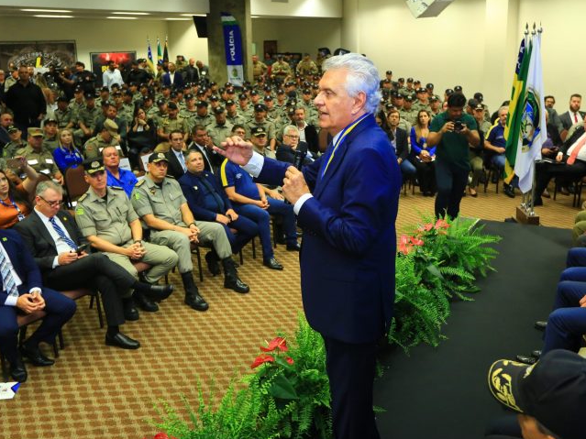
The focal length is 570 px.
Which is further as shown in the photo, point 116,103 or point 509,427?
point 116,103

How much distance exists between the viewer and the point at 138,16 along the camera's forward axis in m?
17.3

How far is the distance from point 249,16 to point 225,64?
131 centimetres

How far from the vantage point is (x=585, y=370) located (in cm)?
118

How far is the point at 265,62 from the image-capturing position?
21.6 m

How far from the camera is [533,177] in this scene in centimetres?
573

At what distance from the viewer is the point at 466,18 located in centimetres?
1362

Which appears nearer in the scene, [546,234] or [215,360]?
[215,360]

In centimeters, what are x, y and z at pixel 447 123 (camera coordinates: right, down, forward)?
(133, -83, 485)

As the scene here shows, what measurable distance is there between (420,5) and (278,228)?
9.91ft

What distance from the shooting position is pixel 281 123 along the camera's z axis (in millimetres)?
9036

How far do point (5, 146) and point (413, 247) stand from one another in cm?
521

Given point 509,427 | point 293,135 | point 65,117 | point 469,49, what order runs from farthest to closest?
1. point 469,49
2. point 65,117
3. point 293,135
4. point 509,427

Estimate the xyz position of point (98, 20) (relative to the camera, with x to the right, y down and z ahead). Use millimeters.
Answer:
(-6382, -6553, 19086)

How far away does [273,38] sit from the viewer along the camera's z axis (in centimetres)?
2250

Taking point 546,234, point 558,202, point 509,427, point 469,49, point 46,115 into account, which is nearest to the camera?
point 509,427

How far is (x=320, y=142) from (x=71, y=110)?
4442 millimetres

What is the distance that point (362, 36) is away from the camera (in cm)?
1821

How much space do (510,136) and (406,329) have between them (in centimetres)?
325

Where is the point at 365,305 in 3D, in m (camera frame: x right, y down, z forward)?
(0.23, 0.27, 1.82)

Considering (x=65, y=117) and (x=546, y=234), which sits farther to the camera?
(x=65, y=117)

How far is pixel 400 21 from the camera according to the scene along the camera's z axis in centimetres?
1612

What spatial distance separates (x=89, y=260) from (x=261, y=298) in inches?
56.4
